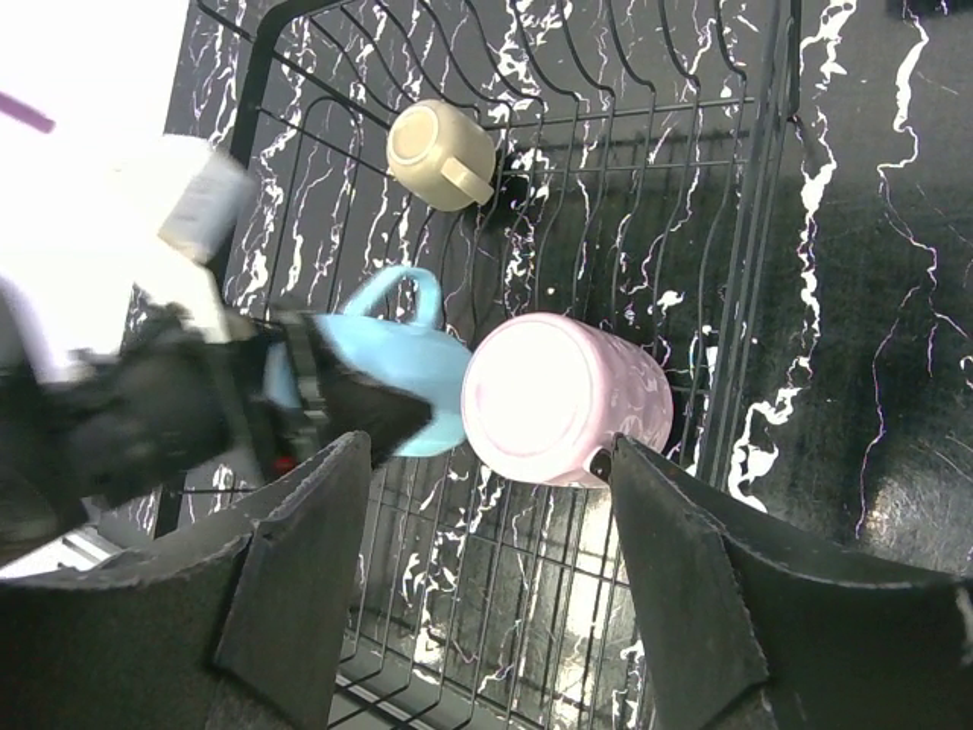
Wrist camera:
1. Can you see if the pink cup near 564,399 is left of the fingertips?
Nope
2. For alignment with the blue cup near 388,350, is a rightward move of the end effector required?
Nope
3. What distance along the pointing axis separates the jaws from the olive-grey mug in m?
0.272 m
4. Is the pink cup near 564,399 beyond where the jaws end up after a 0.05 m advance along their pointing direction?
Yep
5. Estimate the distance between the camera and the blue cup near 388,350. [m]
0.301 m
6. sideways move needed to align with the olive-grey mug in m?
Left: 0.032 m
